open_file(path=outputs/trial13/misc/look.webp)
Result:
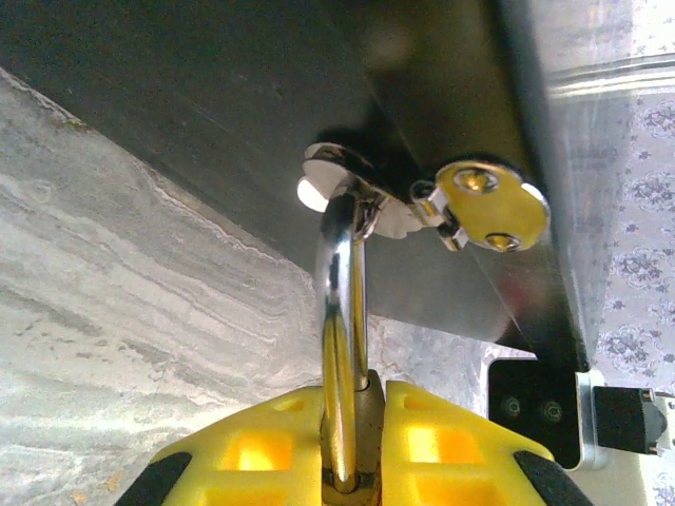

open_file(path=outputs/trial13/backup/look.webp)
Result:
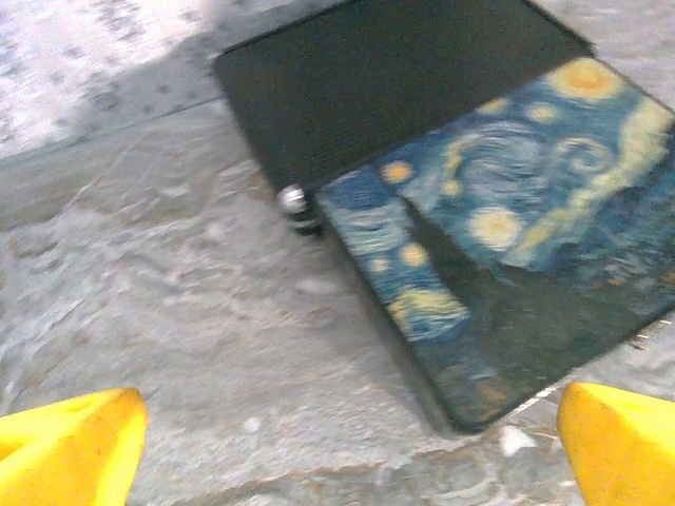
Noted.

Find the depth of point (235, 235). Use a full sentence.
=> Measured from the camera, point (235, 235) is 37.2 cm away.
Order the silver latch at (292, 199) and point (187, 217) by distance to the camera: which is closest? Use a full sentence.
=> Looking at the silver latch at (292, 199) and point (187, 217), the camera sits closer to the silver latch at (292, 199).
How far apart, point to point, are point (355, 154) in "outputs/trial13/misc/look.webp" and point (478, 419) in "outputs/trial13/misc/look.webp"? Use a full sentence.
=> The distance of point (355, 154) in "outputs/trial13/misc/look.webp" from point (478, 419) in "outputs/trial13/misc/look.webp" is about 5.0 cm.
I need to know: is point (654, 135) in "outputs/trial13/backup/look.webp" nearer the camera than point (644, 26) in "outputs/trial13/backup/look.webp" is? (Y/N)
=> Y
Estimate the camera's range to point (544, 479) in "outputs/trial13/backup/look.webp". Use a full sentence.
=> Point (544, 479) in "outputs/trial13/backup/look.webp" sits 26.0 cm from the camera.
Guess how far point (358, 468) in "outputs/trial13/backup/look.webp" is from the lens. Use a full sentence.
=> The range from the camera to point (358, 468) in "outputs/trial13/backup/look.webp" is 27.4 cm.
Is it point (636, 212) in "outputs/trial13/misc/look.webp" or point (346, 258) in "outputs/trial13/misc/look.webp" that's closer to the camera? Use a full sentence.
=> Of point (636, 212) in "outputs/trial13/misc/look.webp" and point (346, 258) in "outputs/trial13/misc/look.webp", the camera is closer to point (346, 258) in "outputs/trial13/misc/look.webp".
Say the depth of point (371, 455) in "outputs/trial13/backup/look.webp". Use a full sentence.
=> Point (371, 455) in "outputs/trial13/backup/look.webp" is at a depth of 27.7 cm.
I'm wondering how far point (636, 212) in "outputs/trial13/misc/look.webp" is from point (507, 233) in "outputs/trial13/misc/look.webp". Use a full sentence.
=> The estimated distance from point (636, 212) in "outputs/trial13/misc/look.webp" to point (507, 233) in "outputs/trial13/misc/look.webp" is 66.6 cm.
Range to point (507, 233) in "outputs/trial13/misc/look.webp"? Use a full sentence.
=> The camera sees point (507, 233) in "outputs/trial13/misc/look.webp" at a depth of 6.9 cm.
